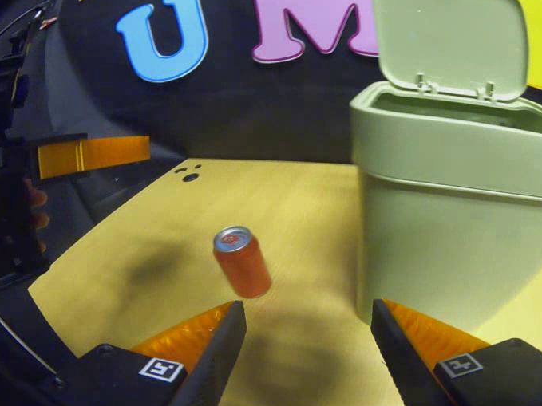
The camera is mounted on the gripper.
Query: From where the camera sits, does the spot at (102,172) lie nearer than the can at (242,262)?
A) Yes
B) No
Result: B
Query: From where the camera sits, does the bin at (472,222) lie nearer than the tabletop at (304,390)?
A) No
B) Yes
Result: B
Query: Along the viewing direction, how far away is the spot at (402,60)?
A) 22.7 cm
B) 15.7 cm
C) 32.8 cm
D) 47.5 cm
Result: A
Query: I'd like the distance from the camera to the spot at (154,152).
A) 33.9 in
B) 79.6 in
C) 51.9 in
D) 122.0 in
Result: A
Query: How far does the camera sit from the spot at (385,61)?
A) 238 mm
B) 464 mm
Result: A
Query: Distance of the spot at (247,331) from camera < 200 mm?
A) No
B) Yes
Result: A
